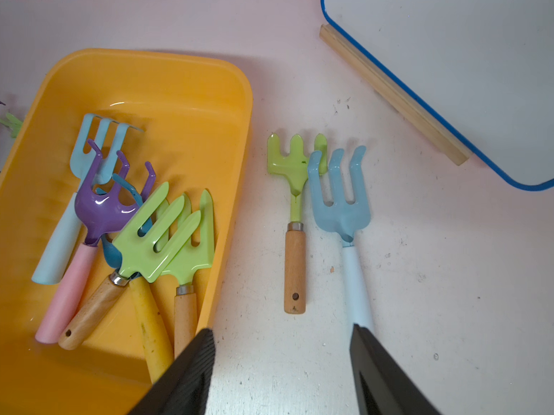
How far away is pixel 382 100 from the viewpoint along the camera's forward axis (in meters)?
0.305

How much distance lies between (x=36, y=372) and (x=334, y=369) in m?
0.299

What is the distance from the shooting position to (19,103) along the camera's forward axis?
0.375m

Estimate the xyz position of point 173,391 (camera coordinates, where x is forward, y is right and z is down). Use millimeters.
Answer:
(65, -27, 45)

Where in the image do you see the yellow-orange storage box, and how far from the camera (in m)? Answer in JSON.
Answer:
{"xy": [140, 56], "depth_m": 0.277}

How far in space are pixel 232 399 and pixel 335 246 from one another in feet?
0.596

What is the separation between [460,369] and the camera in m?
0.231

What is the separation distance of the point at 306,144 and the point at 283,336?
0.211m

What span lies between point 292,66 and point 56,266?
1.232 feet

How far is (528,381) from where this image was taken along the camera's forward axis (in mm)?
222

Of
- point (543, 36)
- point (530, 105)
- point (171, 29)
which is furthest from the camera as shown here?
point (171, 29)

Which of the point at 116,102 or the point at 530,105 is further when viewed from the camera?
the point at 116,102

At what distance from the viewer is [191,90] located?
30.8cm

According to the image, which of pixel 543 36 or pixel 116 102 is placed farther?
pixel 116 102

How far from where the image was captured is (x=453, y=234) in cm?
25.9

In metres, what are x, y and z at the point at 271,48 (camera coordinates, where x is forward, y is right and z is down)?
(0.343, -0.007, -0.213)

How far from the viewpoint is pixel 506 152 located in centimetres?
20.9

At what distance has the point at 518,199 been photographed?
259 millimetres

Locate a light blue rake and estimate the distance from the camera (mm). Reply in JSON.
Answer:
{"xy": [340, 206], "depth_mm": 270}
